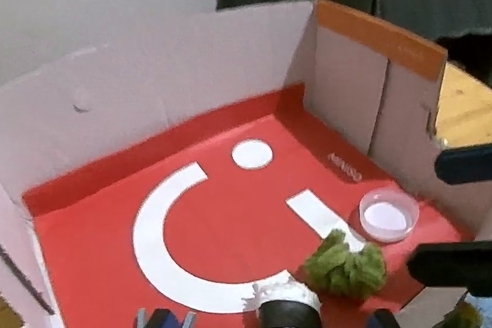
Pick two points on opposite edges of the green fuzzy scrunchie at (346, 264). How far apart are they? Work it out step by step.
True span ≈ 4.3 cm
Edge pixels: (312, 254), (383, 285)
Span in pixels = √((383 - 312)² + (285 - 254)²) = 77 px
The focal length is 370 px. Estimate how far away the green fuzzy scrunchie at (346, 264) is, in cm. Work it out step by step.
Depth = focal length · true span / span in pixels = 370 · 4.3 / 77 = 20.7 cm
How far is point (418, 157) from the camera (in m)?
0.25
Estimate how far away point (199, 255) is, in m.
0.23
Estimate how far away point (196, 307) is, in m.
0.20
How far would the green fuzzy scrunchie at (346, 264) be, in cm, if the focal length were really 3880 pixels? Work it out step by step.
Depth = focal length · true span / span in pixels = 3880 · 4.3 / 77 = 216.7 cm
